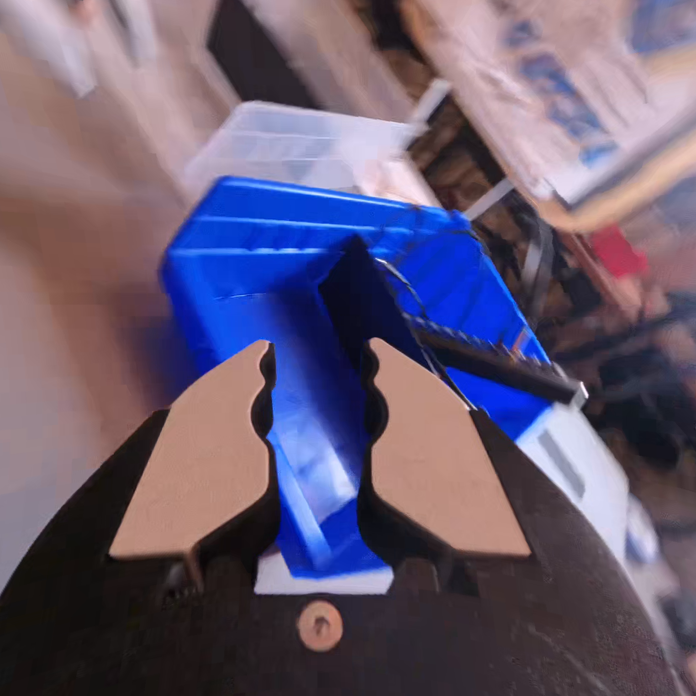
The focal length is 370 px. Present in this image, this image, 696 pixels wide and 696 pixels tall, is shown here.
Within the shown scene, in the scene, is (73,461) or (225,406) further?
(73,461)

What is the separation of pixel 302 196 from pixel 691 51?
0.41 meters

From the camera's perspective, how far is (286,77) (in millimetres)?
360

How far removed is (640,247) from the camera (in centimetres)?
243.0

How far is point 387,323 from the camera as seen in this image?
303mm

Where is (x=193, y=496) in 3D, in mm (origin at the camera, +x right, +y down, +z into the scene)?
(-30, 29, 68)

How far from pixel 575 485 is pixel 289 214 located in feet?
1.70

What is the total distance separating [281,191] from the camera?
222 mm

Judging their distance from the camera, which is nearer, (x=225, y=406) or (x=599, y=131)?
(x=225, y=406)

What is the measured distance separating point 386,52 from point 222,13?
3.75 m

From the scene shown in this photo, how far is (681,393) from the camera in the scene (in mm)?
1802

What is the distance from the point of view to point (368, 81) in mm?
470

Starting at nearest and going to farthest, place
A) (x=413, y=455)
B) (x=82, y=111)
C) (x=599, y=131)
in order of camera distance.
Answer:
1. (x=413, y=455)
2. (x=82, y=111)
3. (x=599, y=131)

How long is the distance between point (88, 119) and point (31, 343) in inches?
7.67

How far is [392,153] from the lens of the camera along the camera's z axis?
471 millimetres

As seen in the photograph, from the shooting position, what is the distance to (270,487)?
71 millimetres

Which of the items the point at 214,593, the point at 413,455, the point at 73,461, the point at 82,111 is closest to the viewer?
the point at 214,593

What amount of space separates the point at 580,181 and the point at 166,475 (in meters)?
0.49

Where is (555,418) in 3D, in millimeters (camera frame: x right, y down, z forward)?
(307, 109, 571)

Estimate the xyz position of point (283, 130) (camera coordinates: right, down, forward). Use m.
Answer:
(-0.051, -0.164, 0.286)

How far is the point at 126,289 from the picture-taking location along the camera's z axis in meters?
0.24

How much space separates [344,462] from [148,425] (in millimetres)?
222
